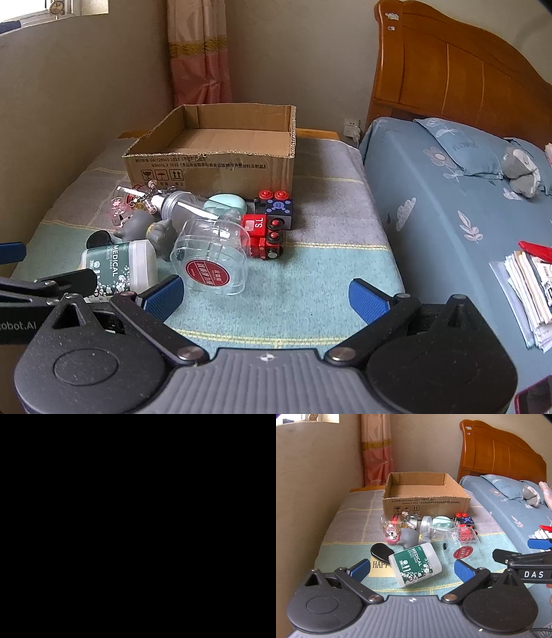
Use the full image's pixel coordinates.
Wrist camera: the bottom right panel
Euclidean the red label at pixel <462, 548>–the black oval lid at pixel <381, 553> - 17.1 cm
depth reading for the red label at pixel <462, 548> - 23.9 cm
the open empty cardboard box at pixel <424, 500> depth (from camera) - 33.2 cm
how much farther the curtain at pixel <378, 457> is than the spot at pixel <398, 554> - 59.8 cm
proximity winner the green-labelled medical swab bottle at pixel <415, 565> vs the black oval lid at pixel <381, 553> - The green-labelled medical swab bottle
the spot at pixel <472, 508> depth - 44.7 cm
